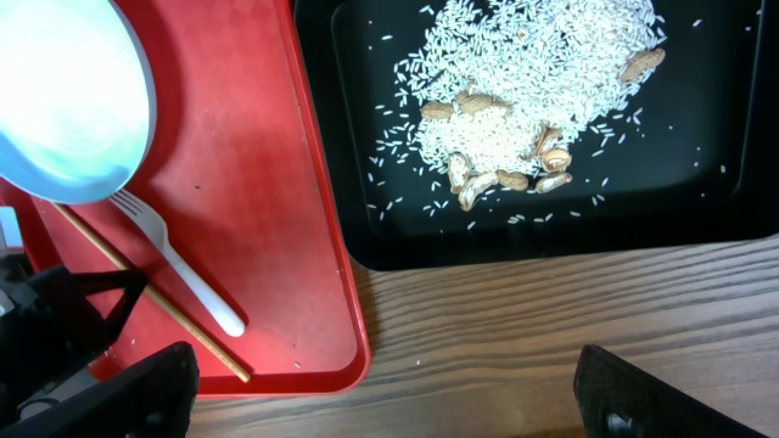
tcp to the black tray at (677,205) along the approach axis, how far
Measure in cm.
Estimated 17.1 cm.

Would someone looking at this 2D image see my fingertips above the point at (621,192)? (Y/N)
N.

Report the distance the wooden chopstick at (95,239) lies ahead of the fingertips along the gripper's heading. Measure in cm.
23.6 cm.

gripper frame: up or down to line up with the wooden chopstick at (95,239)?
It's down in the gripper's frame.

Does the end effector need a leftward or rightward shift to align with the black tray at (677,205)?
Right, that's it.

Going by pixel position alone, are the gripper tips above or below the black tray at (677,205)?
The gripper tips appear below the black tray at (677,205) in the picture.

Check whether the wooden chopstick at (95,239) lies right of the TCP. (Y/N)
N.

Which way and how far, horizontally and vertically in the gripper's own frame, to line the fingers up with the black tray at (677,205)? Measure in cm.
It's 19.3 cm to the right and 2.9 cm down.

